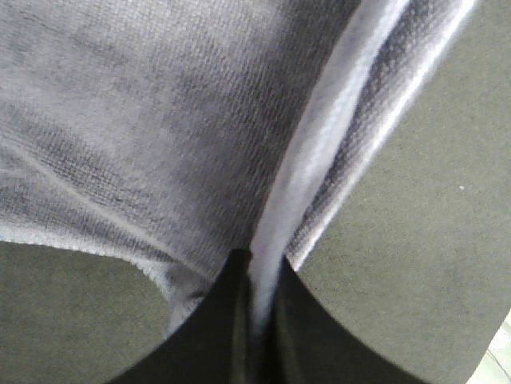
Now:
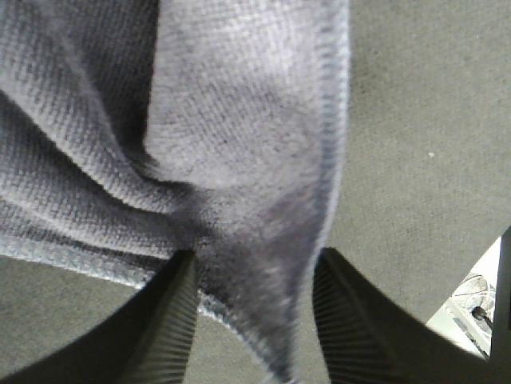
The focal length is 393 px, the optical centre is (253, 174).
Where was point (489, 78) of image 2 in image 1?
[493, 129]
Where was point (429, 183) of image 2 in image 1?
[465, 210]
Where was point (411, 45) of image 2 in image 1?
[429, 114]
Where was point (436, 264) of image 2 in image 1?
[487, 280]
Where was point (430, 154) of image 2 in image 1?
[461, 187]
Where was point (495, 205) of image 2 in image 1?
out of view
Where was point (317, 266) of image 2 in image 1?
on the gripper
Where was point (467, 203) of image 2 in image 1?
[501, 224]
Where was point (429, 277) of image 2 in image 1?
[483, 292]
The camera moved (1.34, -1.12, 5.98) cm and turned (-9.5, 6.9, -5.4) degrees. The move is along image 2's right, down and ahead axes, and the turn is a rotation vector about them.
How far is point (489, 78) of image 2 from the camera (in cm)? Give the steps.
In image 1: (493, 129)
Lens distortion: small
Corrected for the turn = (493, 129) rotated by (9.5, -6.9, 5.4) degrees = (444, 86)
Shift in x = 444 − 489 = -45 px
Pixels from centre = 444 − 253 = 191 px
Depth = (focal length × move right − pixels from centre × move ahead) / shift = (393 × 1.34 − 191 × 5.98) / (-45) = (526.62 − 1142.18) / (-45) = -615.56 / (-45) = 13.7 cm
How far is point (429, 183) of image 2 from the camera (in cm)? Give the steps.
In image 1: (465, 210)
Lens distortion: small
Corrected for the turn = (465, 210) rotated by (9.5, -6.9, 5.4) degrees = (405, 161)
Shift in x = 405 − 429 = -24 px
Pixels from centre = 405 − 253 = 152 px
Depth = (focal length × move right − pixels from centre × move ahead) / shift = (393 × 1.34 − 152 × 5.98) / (-24) = (526.62 − 908.96) / (-24) = -382.34 / (-24) = 15.9 cm
